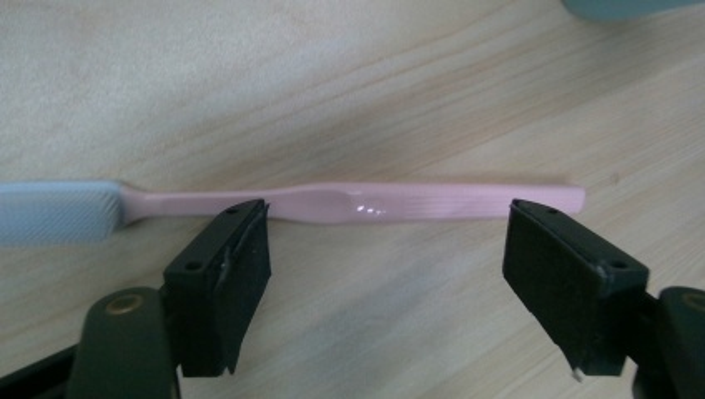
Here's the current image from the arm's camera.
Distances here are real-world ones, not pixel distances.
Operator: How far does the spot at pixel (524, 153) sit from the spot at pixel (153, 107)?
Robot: 12.6 centimeters
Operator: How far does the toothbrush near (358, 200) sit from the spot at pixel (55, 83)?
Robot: 8.2 centimeters
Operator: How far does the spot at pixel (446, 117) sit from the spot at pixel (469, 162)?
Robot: 1.9 centimeters
